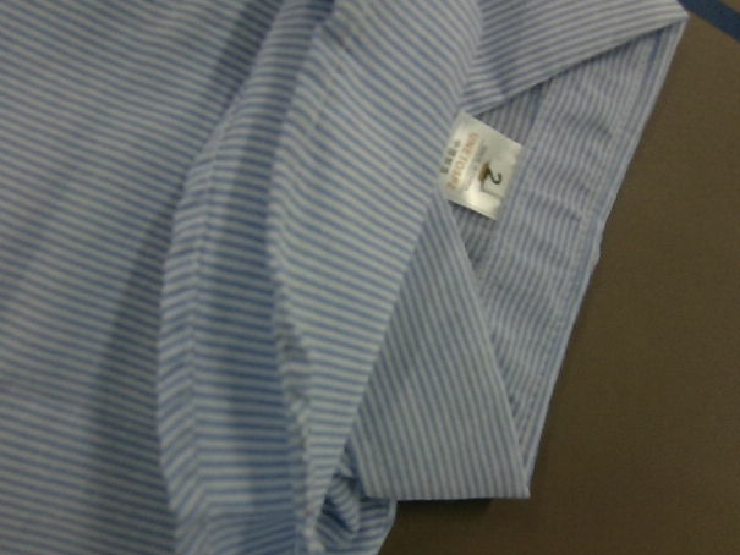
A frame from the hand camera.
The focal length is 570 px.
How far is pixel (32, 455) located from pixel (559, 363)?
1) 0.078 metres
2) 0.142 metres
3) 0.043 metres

2

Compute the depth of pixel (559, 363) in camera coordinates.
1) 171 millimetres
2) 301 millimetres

1

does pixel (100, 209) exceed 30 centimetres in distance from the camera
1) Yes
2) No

2

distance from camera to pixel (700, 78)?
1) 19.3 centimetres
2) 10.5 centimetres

1

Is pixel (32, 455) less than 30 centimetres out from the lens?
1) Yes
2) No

1

